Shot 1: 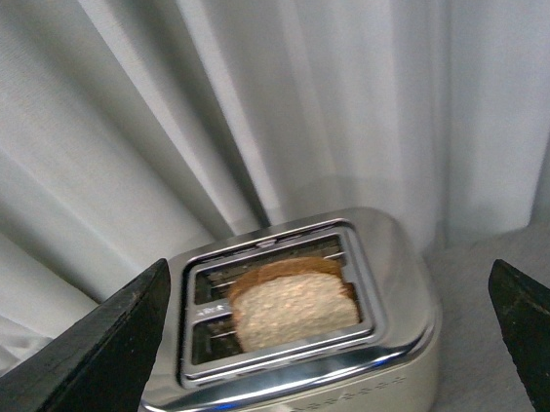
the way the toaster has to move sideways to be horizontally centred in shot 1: left.
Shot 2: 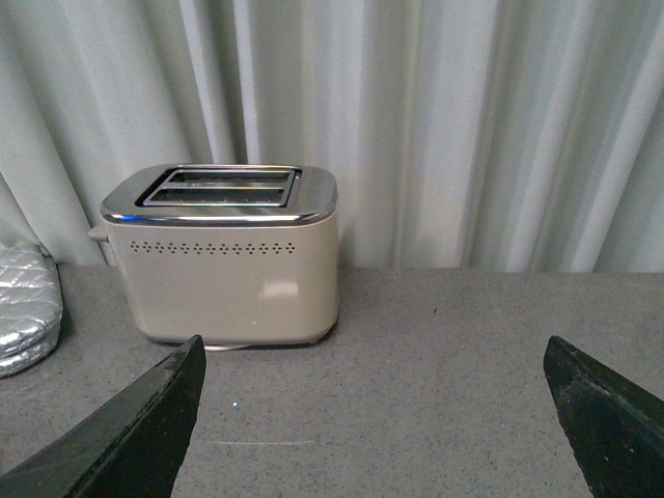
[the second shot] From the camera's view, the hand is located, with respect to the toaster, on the right.
